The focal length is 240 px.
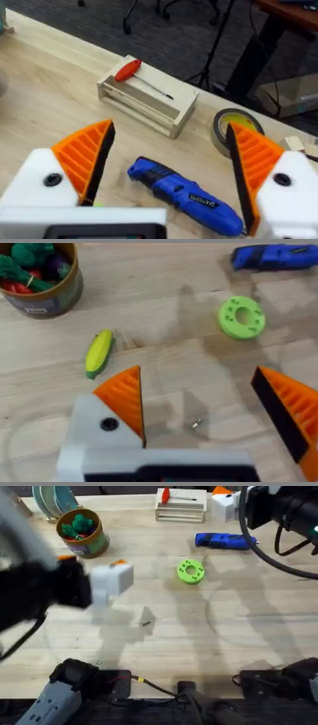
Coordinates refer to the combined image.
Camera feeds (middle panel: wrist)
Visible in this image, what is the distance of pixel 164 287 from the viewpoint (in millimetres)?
486

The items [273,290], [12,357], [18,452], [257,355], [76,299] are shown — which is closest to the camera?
[18,452]

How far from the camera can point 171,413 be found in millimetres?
426

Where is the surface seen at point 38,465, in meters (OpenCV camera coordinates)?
(-0.192, 0.163, 0.368)

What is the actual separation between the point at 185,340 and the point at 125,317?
12.2cm

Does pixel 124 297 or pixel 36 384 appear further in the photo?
pixel 124 297

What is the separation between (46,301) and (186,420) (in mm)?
303

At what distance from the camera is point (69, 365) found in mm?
413

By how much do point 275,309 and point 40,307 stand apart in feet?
1.498

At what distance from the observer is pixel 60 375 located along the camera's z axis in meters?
0.406

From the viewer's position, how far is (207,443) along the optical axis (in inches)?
16.75

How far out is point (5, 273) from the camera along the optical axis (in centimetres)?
34.4

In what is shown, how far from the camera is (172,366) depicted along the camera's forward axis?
0.448m

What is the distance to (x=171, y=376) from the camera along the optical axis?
17.43 inches

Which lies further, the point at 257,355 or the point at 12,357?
the point at 257,355

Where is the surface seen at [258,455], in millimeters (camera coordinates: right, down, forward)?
(175, 163, 438)

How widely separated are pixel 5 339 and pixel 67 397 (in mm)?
150
